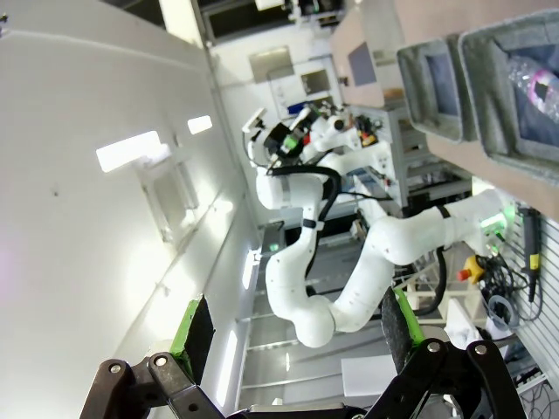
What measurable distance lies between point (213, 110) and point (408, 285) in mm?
4535

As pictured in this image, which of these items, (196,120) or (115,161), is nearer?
(115,161)

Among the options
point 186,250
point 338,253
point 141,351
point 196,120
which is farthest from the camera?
point 338,253

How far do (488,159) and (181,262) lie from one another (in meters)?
2.77

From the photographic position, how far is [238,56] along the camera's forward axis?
574.6 cm

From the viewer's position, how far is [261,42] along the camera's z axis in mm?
5701

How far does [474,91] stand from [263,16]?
6.39m

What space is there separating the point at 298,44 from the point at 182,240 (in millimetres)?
4762

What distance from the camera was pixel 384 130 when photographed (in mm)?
1798

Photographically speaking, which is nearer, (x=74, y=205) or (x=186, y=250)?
(x=74, y=205)

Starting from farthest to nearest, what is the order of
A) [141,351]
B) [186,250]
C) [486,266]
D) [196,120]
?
1. [196,120]
2. [186,250]
3. [141,351]
4. [486,266]

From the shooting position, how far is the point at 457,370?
0.298 feet

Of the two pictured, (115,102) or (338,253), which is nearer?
(115,102)

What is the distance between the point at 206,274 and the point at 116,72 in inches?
89.25

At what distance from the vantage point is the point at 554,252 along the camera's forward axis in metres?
0.55

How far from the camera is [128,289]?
2041 mm

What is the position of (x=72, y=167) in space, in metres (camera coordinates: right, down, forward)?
(-1.313, -0.323, 1.738)

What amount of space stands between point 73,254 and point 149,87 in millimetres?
2231

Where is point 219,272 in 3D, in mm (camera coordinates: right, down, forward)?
(-716, 674, 3838)

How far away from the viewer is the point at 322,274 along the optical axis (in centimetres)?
490.1

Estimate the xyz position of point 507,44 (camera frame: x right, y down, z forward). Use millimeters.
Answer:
(375, -282, 367)

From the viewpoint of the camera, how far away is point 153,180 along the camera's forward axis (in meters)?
2.81

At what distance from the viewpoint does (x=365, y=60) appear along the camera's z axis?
1.67 metres
